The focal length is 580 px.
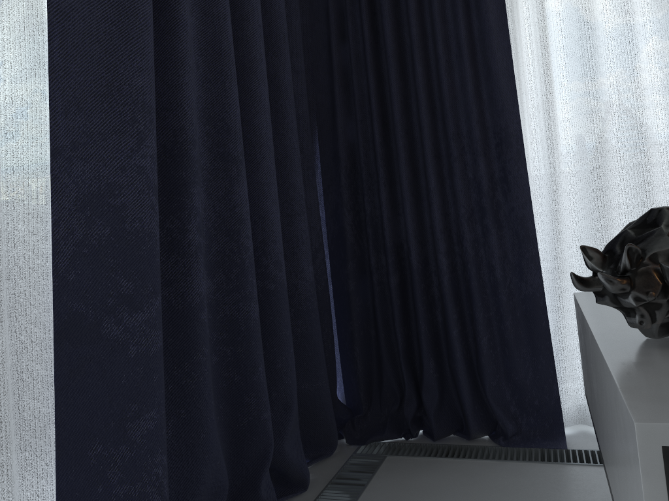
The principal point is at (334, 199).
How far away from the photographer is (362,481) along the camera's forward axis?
155 centimetres

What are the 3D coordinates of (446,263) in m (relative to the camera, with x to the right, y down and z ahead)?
(0.35, 0.20, 1.81)

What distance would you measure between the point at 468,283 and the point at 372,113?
0.63m

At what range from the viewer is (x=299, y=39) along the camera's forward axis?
1889 millimetres

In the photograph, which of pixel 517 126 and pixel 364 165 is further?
pixel 364 165

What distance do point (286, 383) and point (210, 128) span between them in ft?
2.23

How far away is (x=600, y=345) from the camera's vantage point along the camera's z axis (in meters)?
0.65

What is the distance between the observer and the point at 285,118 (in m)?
1.69

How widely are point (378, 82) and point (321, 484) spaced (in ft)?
4.08

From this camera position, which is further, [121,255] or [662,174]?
[662,174]

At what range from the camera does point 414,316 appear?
1.92 m

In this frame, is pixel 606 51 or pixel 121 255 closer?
pixel 121 255

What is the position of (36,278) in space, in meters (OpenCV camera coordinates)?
(-0.46, 0.12, 0.89)

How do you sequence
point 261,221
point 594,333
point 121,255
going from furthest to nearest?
point 261,221 → point 121,255 → point 594,333

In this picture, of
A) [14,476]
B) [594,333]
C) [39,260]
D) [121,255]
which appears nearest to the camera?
[594,333]

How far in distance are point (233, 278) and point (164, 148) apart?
1.09 feet

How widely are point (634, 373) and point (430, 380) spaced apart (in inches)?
53.1

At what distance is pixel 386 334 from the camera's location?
6.26 ft

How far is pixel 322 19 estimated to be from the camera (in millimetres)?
2040

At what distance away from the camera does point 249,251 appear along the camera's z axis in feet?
4.41

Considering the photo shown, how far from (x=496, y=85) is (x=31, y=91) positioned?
1.35 m

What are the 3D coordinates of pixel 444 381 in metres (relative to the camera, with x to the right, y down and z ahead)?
(0.36, 0.59, 1.86)

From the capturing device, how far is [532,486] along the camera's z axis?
1435 millimetres
